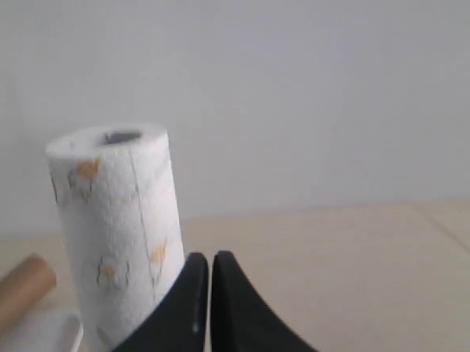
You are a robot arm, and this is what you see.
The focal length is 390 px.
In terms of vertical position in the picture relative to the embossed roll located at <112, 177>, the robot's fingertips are further down.
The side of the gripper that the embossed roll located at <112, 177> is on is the left.
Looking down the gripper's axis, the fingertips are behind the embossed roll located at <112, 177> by 12 cm.
